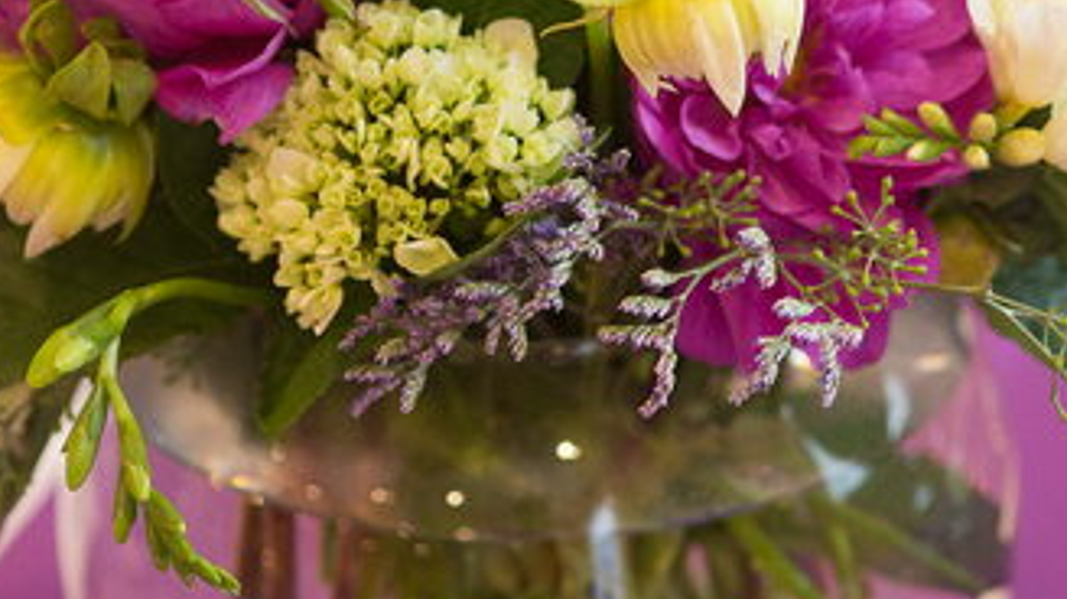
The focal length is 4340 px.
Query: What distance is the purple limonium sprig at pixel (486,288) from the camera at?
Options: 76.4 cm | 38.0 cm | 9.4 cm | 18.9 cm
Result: 76.4 cm
